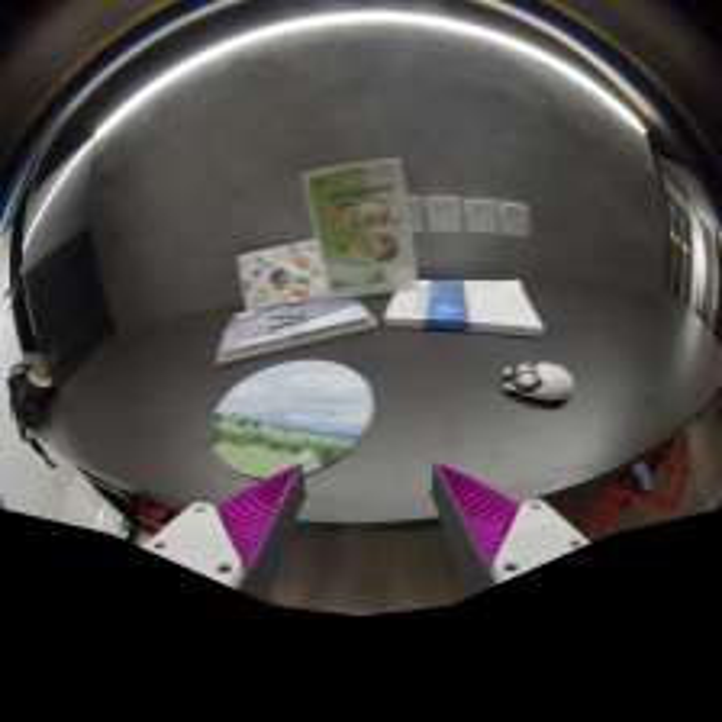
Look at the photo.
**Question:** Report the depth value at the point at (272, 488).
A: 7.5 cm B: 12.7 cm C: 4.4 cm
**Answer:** B

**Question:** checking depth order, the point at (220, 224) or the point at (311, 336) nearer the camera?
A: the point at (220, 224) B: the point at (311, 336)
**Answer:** B

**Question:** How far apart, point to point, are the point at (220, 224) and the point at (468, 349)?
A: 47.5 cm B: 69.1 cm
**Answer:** B

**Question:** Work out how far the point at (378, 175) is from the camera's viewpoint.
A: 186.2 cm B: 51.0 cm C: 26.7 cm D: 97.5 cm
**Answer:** B

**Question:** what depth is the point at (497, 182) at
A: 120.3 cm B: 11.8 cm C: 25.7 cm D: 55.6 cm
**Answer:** D

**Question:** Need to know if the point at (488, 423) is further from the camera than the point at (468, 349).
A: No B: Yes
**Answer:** A

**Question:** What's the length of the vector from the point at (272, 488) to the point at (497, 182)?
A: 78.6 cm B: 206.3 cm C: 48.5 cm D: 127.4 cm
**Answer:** A

